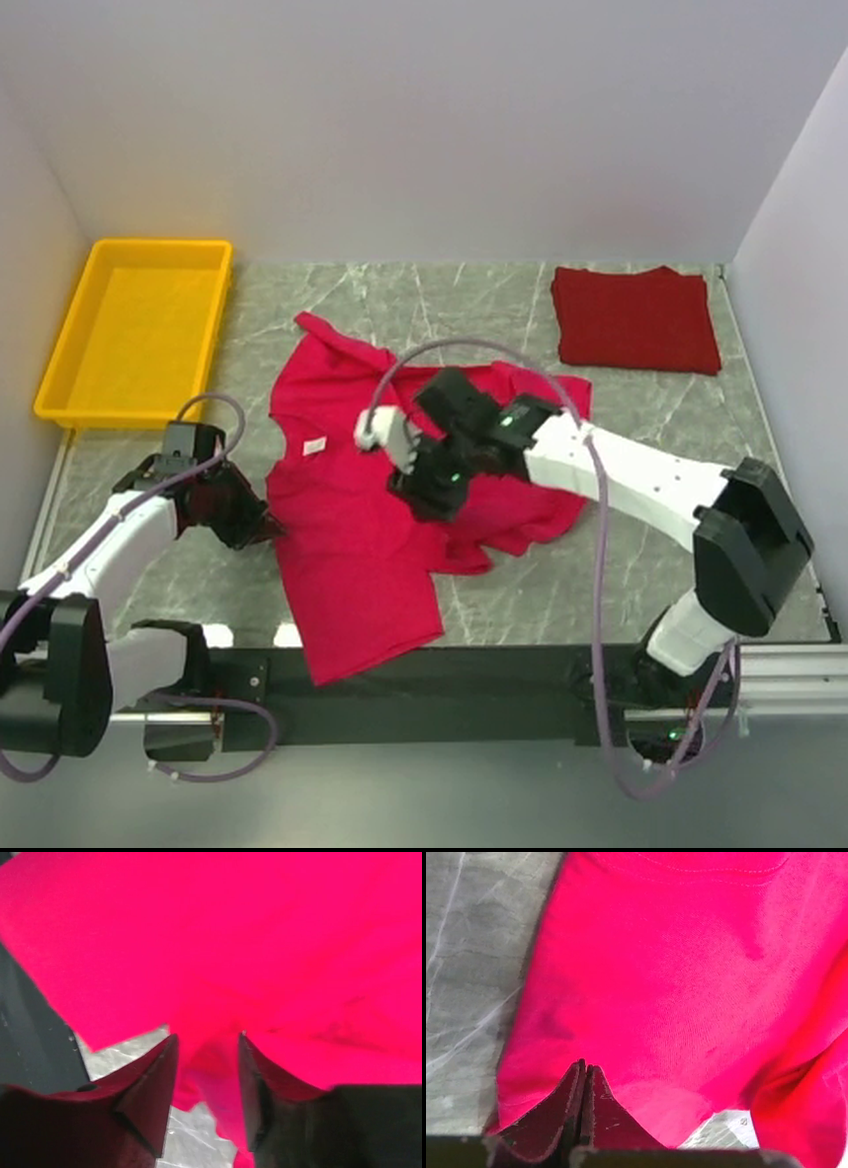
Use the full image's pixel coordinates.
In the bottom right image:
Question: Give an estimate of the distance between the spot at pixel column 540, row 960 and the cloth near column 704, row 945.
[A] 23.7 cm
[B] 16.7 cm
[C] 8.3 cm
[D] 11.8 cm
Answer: [C] 8.3 cm

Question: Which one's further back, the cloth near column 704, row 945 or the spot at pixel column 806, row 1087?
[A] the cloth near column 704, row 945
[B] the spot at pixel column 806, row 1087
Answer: [B] the spot at pixel column 806, row 1087

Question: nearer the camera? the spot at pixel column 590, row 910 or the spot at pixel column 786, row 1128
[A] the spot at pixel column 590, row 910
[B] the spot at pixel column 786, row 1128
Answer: [A] the spot at pixel column 590, row 910

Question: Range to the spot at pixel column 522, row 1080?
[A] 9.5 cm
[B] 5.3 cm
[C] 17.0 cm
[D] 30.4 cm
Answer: [C] 17.0 cm

